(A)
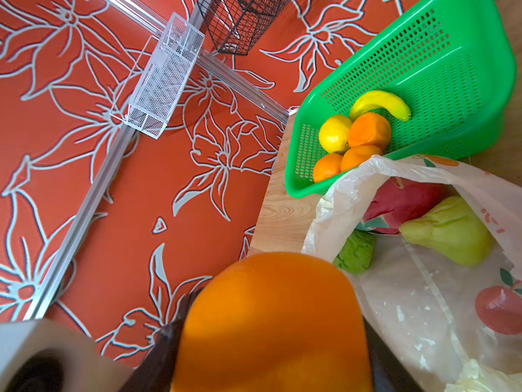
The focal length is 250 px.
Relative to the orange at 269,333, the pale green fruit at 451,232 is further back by 0.192 m.
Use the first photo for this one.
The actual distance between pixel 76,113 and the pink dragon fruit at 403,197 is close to 0.722 m.
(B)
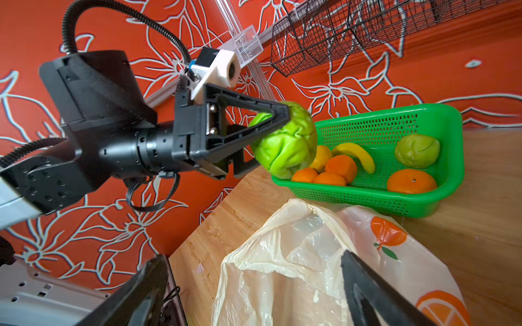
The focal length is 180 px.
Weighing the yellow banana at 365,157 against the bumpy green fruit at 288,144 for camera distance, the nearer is the bumpy green fruit.
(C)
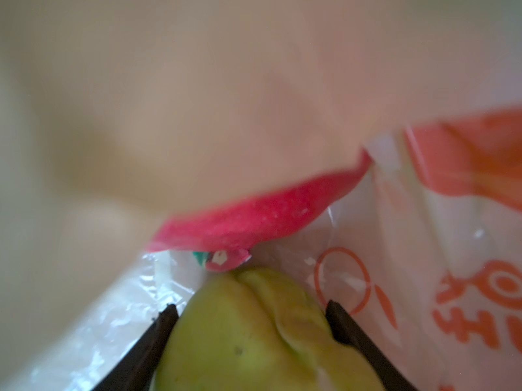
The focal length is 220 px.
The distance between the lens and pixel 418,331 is 0.121 m.
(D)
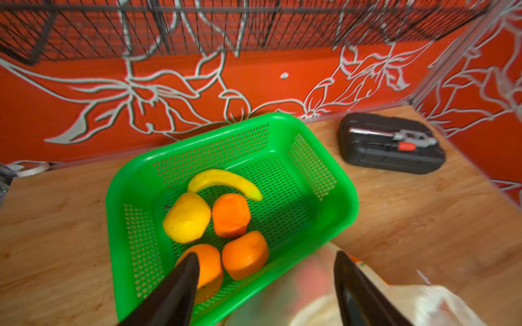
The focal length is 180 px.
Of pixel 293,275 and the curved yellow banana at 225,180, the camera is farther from the curved yellow banana at 225,180.
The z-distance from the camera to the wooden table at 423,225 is 0.416 m.
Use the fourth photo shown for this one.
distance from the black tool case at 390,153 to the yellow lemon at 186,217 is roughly 0.458 m
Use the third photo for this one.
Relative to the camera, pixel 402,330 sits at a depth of 0.121 m.
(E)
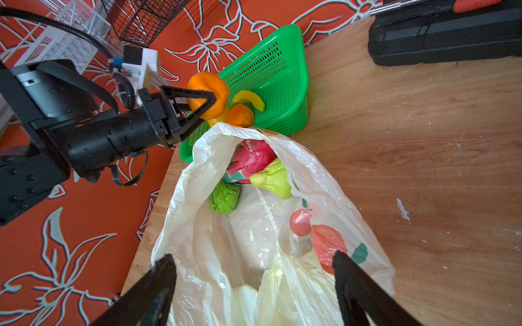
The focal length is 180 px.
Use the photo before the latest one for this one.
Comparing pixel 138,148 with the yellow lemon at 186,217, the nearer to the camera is the yellow lemon at 186,217.
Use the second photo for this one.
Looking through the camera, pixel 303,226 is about 0.298 m away.
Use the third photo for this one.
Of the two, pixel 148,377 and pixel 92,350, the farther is pixel 92,350.
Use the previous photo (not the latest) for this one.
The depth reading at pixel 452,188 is 0.482 m.
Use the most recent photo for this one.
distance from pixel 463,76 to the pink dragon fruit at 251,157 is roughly 0.338 m
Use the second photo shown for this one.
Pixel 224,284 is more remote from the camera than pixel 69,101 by 0.129 m.
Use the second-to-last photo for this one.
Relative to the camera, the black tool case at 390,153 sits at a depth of 0.437 m.
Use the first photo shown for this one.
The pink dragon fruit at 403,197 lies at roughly 0.310 m from the camera.
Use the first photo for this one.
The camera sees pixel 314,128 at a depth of 0.595 m.
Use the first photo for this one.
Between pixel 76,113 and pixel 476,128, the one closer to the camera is pixel 476,128.
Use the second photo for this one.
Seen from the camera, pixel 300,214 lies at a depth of 0.293 m.
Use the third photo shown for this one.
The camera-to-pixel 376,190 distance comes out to 0.132 m.
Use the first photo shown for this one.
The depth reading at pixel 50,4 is 0.596 m.
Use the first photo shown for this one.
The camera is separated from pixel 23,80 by 0.567 m.
